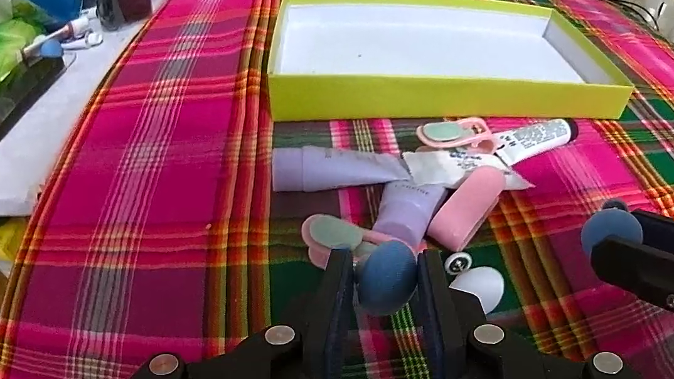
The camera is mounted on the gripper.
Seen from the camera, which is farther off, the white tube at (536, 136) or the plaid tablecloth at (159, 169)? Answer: the white tube
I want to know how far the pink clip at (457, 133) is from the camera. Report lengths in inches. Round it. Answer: about 9 in
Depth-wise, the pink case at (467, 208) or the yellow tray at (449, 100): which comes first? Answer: the pink case
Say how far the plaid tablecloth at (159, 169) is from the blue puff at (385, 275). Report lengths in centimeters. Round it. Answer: about 17 cm
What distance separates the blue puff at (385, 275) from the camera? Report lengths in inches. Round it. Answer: about 5 in
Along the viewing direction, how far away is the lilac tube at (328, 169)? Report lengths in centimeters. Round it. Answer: about 19 cm
